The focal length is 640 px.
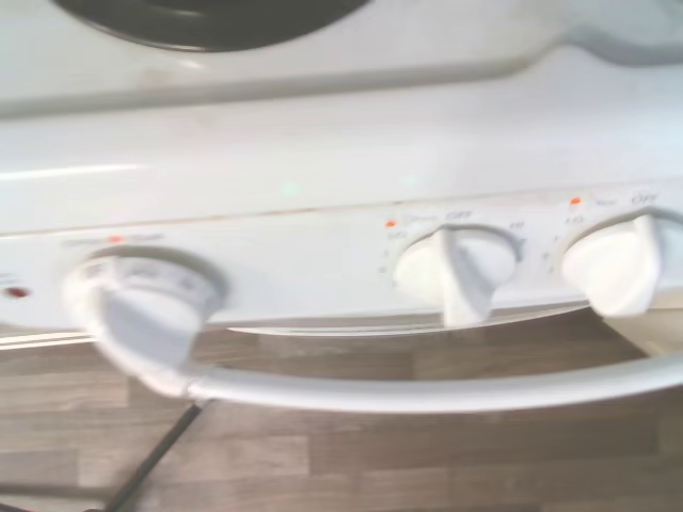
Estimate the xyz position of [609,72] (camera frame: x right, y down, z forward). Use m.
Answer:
(0.087, -0.063, 0.217)

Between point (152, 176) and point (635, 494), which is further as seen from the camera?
point (635, 494)

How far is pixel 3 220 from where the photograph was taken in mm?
231

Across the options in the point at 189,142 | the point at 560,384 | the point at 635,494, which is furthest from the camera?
the point at 635,494

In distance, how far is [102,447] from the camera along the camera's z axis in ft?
3.711

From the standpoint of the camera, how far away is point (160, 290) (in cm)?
24.7

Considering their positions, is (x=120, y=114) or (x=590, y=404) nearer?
(x=120, y=114)

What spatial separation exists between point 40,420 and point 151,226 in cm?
105.6

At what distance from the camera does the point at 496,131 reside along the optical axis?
218mm

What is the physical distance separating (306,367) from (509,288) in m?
0.860

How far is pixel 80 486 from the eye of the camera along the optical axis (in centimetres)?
112.7

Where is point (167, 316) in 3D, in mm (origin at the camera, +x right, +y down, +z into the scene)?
(-73, 23, 256)

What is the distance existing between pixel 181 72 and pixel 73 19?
44 mm

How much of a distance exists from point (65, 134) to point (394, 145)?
0.365 ft

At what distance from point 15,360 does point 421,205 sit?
44.12 inches

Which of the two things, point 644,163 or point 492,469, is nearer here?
point 644,163

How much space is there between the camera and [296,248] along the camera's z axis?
0.257 meters

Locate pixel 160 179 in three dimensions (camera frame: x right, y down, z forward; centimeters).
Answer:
(-6.6, -2.8, 22.1)

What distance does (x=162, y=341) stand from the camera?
0.261 meters

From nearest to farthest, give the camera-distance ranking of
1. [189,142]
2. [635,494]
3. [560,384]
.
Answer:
[189,142]
[560,384]
[635,494]

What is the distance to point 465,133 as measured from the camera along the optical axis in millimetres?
218

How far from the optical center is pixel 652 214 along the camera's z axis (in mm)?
253

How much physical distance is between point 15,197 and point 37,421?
3.468 ft
